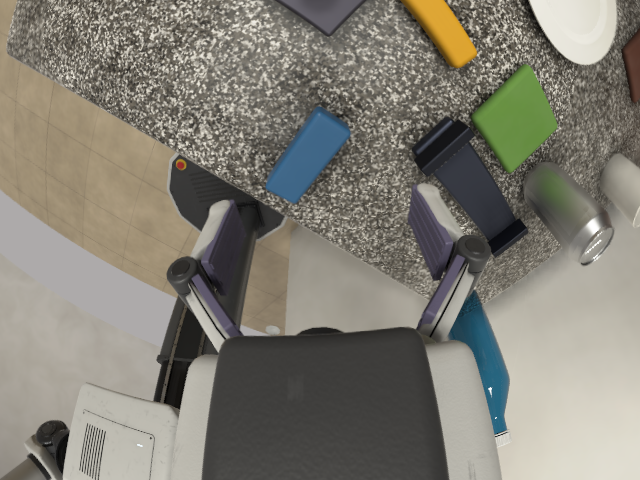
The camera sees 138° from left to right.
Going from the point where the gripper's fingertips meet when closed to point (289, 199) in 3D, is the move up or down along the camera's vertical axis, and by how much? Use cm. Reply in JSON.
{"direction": "up", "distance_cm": 2.2}

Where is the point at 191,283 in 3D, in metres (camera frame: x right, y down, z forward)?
(-0.049, 0.017, 0.092)

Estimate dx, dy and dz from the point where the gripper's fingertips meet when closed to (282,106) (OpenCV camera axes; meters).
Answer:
(-0.034, -0.097, 0.065)

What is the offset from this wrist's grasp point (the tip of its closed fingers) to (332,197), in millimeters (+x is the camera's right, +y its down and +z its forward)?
(10, -28, 131)

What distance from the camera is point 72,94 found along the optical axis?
797mm

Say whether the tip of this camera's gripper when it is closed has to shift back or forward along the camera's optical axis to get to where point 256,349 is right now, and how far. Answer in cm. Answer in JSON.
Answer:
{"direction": "back", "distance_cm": 10.0}

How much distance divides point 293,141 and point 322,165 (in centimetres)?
3.2

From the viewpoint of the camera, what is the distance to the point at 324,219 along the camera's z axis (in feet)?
0.936

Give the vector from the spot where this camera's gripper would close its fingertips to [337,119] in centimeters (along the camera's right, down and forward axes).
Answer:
(1.2, -8.3, 6.4)

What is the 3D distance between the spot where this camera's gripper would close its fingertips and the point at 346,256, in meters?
0.840

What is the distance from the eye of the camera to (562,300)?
33.0 centimetres

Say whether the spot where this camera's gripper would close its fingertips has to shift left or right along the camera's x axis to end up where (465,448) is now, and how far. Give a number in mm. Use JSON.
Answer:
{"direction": "right", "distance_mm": 26}

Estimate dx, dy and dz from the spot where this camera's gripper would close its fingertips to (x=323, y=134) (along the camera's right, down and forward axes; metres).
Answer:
(0.000, -0.068, 0.060)

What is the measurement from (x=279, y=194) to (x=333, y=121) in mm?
81

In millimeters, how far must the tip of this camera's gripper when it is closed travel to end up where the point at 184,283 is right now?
77

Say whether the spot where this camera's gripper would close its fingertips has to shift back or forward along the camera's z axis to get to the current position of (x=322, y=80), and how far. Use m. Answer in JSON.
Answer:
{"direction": "forward", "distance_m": 0.051}

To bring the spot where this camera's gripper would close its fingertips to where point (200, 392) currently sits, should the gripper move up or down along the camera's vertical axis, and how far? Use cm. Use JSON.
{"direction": "down", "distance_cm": 4.9}

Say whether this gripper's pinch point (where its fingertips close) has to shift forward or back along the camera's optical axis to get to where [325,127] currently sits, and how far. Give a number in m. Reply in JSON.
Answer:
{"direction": "forward", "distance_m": 0.056}

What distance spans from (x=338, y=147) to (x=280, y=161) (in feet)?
0.168

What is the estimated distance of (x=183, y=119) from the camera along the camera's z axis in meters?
0.199
